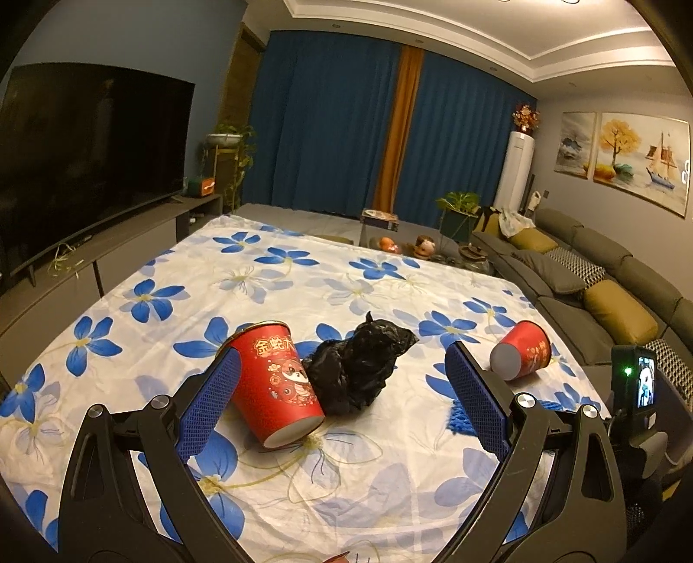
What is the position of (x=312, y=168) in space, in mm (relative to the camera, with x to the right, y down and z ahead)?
(-390, -1316, 3036)

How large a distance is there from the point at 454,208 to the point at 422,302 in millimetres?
1044

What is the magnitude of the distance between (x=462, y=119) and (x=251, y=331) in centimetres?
349.2

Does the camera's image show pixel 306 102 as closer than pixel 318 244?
No

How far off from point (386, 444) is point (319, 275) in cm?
29.6

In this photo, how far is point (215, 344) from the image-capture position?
0.25 metres

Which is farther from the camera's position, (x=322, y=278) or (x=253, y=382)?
(x=322, y=278)

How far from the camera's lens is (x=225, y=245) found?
474 mm

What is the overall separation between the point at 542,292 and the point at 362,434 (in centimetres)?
166.2

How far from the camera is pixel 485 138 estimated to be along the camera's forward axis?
105.50 inches

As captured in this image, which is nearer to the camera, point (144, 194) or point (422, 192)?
point (144, 194)

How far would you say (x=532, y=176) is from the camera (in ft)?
8.50

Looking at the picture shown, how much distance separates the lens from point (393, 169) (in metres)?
2.97

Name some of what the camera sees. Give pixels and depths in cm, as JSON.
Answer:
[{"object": "crumpled black bag", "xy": [360, 368], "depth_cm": 19.8}]

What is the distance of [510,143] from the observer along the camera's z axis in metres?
2.48

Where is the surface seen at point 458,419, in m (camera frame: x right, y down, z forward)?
(0.113, 0.141, 0.214)

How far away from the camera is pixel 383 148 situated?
9.453ft

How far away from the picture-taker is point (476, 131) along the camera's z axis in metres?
2.66
